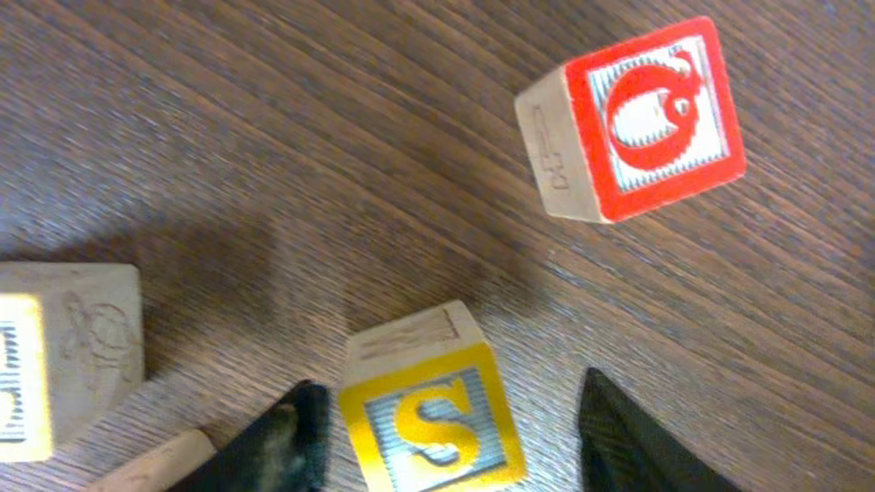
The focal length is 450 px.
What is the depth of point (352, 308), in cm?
11.3
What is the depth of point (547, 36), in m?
0.110
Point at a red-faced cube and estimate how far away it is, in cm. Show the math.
Position in the image: (626, 116)
Edges: (607, 49), (660, 206)
Span in the image = sqrt((660 - 607)^2 + (206 - 49)^2) = 166 px
Physical span: about 3.0 cm
Distance = focal length * physical span / span in the image = 450 * 3.0 / 166 = 8.1 cm
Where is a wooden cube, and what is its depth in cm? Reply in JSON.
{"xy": [71, 325], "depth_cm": 8.3}
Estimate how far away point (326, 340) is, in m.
0.113
